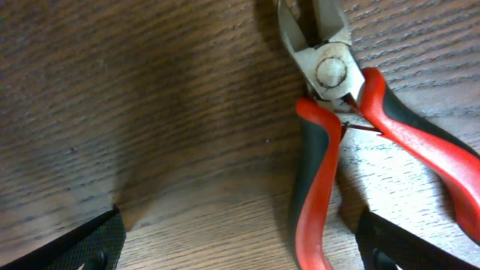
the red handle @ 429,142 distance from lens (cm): 7.2
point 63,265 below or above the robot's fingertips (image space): below
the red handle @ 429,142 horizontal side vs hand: right
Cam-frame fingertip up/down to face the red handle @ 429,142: up
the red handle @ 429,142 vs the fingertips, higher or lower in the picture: higher
